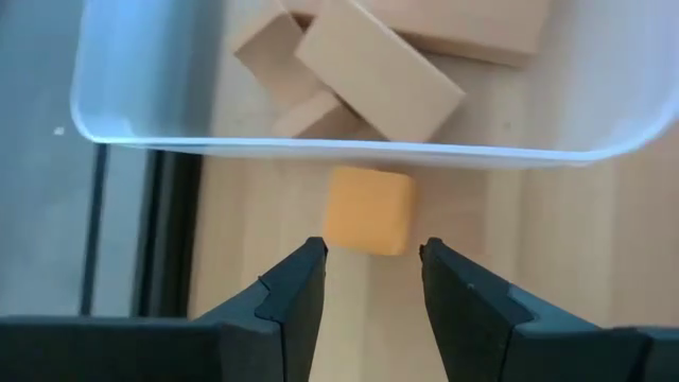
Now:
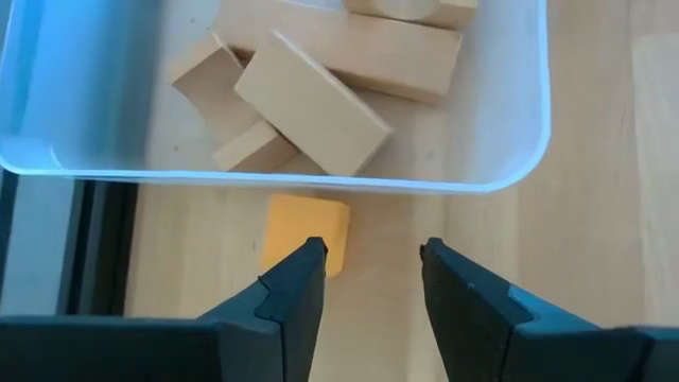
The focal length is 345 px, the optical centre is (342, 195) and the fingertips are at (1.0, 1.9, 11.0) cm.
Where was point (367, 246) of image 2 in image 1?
[435, 224]
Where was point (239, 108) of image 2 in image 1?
[300, 76]
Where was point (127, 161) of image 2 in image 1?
[193, 133]
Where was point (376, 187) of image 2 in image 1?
[445, 155]
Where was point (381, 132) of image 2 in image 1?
[455, 95]
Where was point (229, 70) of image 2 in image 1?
[290, 37]
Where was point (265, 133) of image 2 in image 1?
[328, 102]
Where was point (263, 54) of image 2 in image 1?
[327, 17]
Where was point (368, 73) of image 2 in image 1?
[439, 34]
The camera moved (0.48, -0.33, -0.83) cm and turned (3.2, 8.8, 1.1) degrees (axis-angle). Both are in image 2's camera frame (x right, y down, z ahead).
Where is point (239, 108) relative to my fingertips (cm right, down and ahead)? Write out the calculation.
Same point in image 1: (300, 76)
Lens distortion: small
Without the rotation = (300, 76) rotated by (-3.2, -8.8, -1.1) degrees = (244, 95)
Disparity in y = 95 - 108 = -13 px
Pixels from centre = 95 - 195 = -100 px
Depth = (focal length * move down - pixels from centre * move ahead) / disparity = (345 * (-0.33) - (-100) * (-0.83)) / (-13) = (-113.85 - 83) / (-13) = -196.85 / (-13) = 15.1 cm
Right of the camera = (x - centre x) * depth / focal length = (239 - 342) * 15.1 / 345 = -4.5 cm
Down from the camera = (y - centre y) * depth / focal length = (108 - 195) * 15.1 / 345 = -3.8 cm
Offset = (right, down, depth) - fingertips = (-4.5, -3.8, 15.1) - (1.0, 1.9, 11.0) = (-5.5, -5.7, 4.1) cm
Between the fingers? no
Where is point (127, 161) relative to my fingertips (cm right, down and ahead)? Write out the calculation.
Same point in image 1: (193, 133)
Lens distortion: small
Without the rotation = (193, 133) rotated by (-3.2, -8.8, -1.1) degrees = (126, 152)
Disparity in y = 152 - 161 = -9 px, too small to triangulate
Depth by eye: about 16.8 cm
Right of the camera = (x - centre x) * depth / focal length = (127 - 342) * 16.8 / 345 = -10.5 cm
Down from the camera = (y - centre y) * depth / focal length = (161 - 195) * 16.8 / 345 = -1.7 cm
Offset = (right, down, depth) - fingertips = (-10.5, -1.7, 16.8) - (1.0, 1.9, 11.0) = (-11.5, -3.6, 5.8) cm
Between the fingers? no
